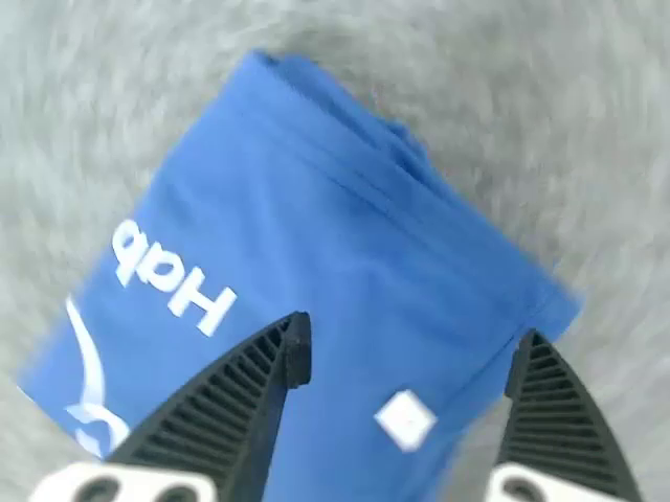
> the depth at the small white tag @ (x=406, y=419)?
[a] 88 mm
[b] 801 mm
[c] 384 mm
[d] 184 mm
d
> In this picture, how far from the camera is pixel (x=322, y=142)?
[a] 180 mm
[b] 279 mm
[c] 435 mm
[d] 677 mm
a
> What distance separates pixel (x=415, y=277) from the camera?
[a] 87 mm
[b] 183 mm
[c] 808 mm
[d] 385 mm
b
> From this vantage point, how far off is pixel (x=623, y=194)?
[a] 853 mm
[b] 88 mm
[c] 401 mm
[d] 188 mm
d
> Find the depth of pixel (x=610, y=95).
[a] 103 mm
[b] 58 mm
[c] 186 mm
c
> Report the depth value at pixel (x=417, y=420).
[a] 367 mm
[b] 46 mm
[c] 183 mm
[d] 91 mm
c
